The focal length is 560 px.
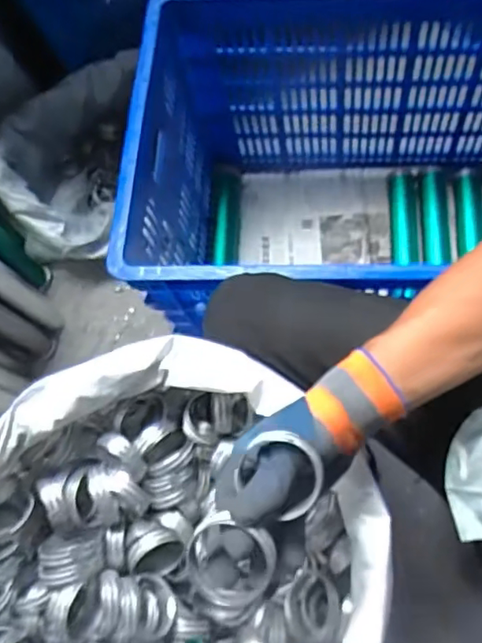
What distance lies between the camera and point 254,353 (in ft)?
1.770

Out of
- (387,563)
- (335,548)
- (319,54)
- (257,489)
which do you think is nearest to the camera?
(257,489)

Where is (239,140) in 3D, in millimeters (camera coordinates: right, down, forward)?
(1, -336, 1033)

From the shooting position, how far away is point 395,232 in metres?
1.003

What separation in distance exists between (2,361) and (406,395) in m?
0.766

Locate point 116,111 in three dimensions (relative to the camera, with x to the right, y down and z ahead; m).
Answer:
(-0.236, -0.408, 1.106)

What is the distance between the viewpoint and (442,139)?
96.9 cm

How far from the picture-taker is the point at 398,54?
803 millimetres

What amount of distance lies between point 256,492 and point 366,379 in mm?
123

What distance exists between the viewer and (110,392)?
1.782 ft

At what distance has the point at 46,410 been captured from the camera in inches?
20.95

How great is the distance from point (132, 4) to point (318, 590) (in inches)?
39.64

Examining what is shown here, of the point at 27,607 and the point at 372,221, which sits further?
the point at 372,221

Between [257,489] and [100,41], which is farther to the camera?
[100,41]

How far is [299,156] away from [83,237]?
42.6 centimetres

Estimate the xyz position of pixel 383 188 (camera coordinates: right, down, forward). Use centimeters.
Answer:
(27.4, -25.3, 103.1)

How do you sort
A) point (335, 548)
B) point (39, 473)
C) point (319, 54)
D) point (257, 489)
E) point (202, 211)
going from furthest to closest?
1. point (202, 211)
2. point (319, 54)
3. point (39, 473)
4. point (335, 548)
5. point (257, 489)

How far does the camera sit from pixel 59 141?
3.760ft

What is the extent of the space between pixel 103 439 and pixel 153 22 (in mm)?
573

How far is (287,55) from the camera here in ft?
2.800

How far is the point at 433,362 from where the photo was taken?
16.42 inches

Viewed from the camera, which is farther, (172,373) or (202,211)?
(202,211)

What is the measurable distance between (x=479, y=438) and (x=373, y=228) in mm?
633
